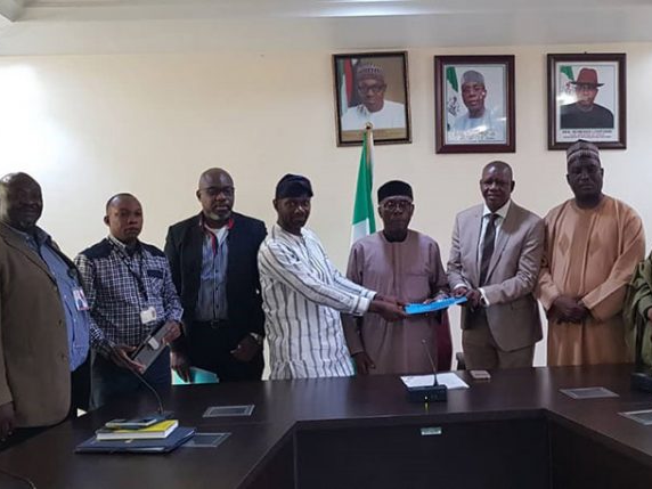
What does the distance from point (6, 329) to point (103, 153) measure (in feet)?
7.55

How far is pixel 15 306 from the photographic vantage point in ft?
7.31

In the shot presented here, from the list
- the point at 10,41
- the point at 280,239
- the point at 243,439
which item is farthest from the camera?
the point at 10,41

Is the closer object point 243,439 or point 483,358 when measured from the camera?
point 243,439

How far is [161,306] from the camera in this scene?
273 cm

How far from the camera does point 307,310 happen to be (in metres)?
2.62

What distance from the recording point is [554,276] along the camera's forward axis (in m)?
2.84

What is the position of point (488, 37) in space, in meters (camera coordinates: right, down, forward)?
(1.10, -1.40, 3.83)

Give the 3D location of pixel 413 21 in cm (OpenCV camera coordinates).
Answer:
(53, -136, 349)

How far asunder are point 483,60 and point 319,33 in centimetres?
126

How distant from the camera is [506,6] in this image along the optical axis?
3.33m

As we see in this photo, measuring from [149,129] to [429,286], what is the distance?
245 centimetres

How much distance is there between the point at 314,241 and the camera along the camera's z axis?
288cm

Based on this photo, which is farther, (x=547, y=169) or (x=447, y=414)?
(x=547, y=169)

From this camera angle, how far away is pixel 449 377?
2363 millimetres

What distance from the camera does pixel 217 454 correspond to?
1.60m

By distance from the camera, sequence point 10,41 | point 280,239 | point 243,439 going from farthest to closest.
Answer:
point 10,41 → point 280,239 → point 243,439

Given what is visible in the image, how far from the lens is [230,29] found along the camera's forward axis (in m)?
3.60

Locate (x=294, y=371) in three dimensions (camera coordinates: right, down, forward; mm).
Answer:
(-135, 555, 2548)

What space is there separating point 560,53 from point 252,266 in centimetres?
282

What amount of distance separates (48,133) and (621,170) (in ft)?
13.7

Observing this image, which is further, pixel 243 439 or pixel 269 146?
pixel 269 146

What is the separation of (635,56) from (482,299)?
2.62 metres
